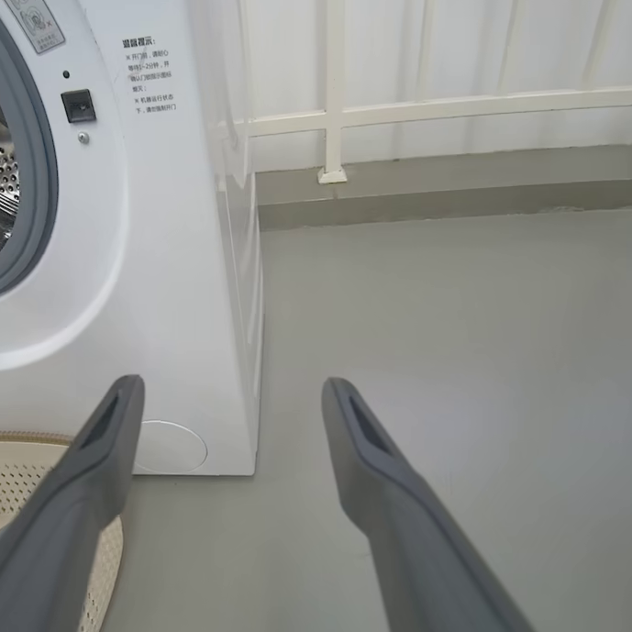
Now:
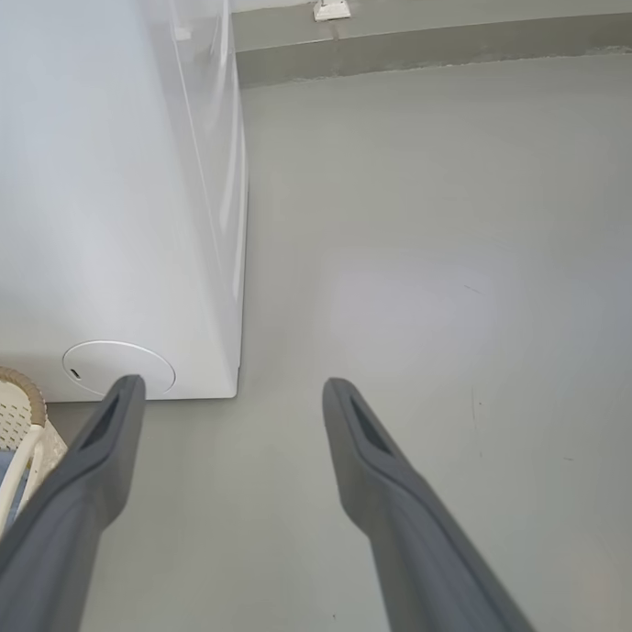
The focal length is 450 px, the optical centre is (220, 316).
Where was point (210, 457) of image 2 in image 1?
[232, 526]
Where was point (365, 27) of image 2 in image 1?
[359, 189]
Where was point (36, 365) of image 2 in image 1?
hidden
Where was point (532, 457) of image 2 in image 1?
[498, 533]
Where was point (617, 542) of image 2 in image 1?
[571, 604]
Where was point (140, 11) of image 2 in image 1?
[217, 215]
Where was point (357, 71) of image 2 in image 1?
[353, 221]
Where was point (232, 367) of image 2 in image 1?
[253, 448]
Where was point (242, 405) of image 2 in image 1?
[259, 487]
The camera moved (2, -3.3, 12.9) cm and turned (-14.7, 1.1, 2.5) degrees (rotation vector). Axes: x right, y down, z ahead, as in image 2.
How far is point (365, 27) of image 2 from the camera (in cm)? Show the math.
In image 1: (359, 189)
Lens distortion: too large to triangulate
Depth: about 80.4 cm
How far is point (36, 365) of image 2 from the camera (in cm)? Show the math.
In image 1: hidden, so can't triangulate
Depth: about 42.0 cm
